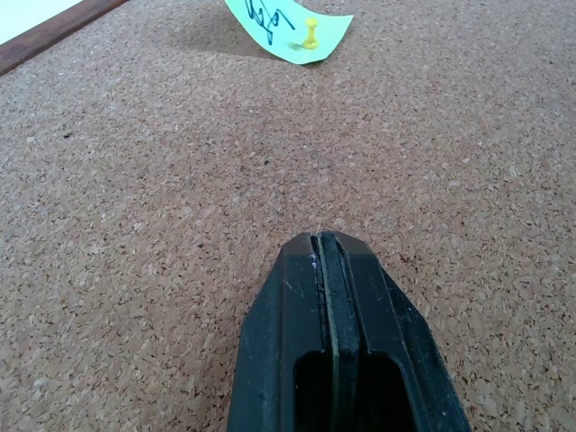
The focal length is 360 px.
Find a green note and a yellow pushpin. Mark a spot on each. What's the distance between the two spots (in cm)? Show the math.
Green note: at (274, 22), depth ~ 18.3 cm
Yellow pushpin: at (310, 44), depth ~ 17.5 cm
Offset across the image ~ 2.4 cm
Depth offset = 18.3 - 17.5 = 0.8 cm
Total distance = sqrt(offset across the image**2 + depth offset**2) = sqrt(2.4**2 + 0.8**2) = 2.5 cm
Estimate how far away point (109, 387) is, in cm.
8.6
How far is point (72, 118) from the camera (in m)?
0.14
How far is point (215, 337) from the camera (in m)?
0.09
